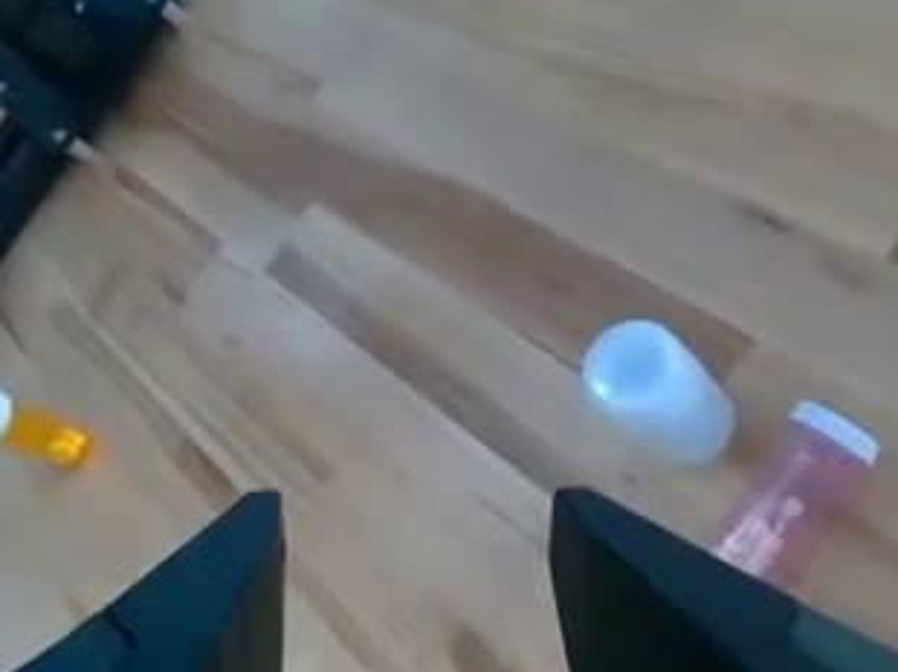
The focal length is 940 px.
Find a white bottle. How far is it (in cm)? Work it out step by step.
Pixel: (656, 392)
Edge pixels: (625, 430), (695, 360)
Size in the image = sqrt((695 - 625)**2 + (430 - 360)**2) = 99 px
Real size ~ 3.0 cm
Depth = focal length * real size / size in the image = 940 * 3.0 / 99 = 28.5 cm
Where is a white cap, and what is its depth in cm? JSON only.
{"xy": [818, 418], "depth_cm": 28.7}
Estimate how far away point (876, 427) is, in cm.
29.9
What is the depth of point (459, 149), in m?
0.44
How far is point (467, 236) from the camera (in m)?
0.42
